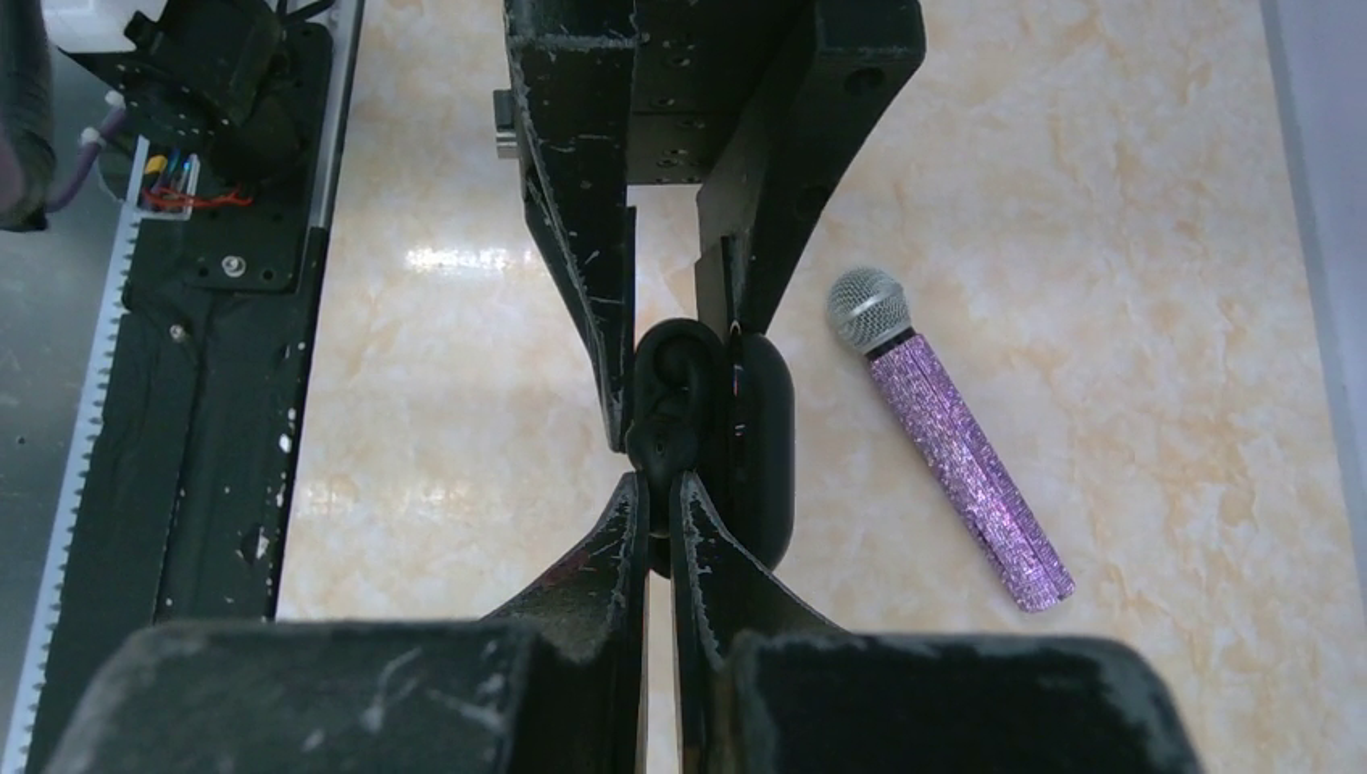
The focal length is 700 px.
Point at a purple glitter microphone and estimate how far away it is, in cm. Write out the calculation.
Position in the image: (866, 305)
Edge pixels: (846, 275), (1061, 598)
Size in the image = √((1061 − 846)² + (598 − 275)²) = 388 px
Physical size ≈ 23.5 cm
Distance = focal length × physical size / size in the image = 700 × 23.5 / 388 = 42.4 cm
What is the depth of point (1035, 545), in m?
0.420
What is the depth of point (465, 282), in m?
0.465
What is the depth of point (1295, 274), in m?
0.513
